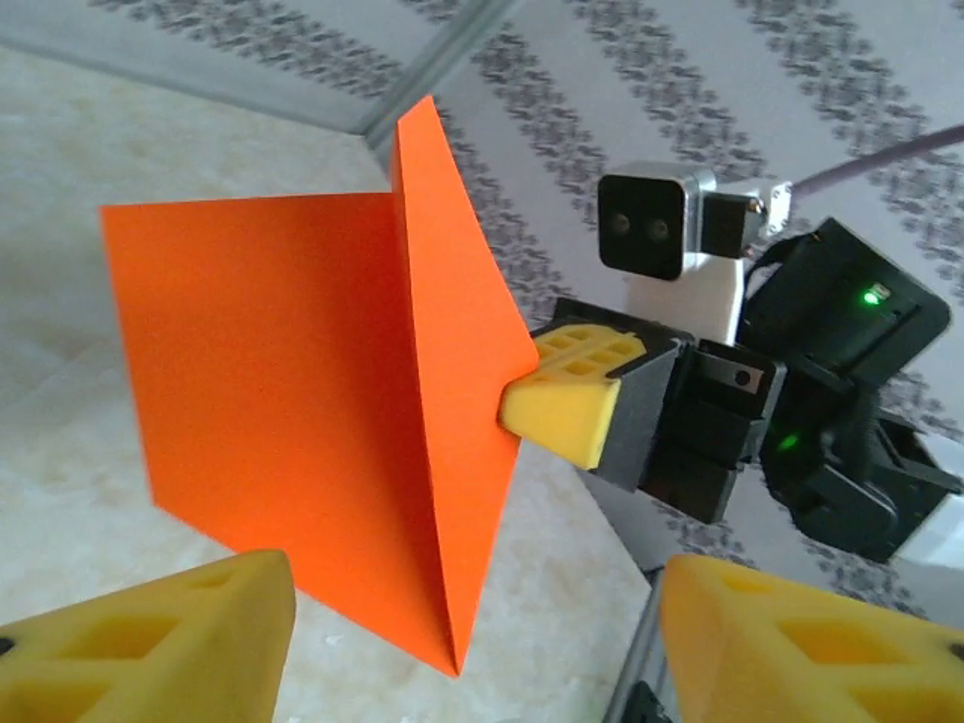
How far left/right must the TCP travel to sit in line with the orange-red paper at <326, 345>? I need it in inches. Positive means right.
-1.9
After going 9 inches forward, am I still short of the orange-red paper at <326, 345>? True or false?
false
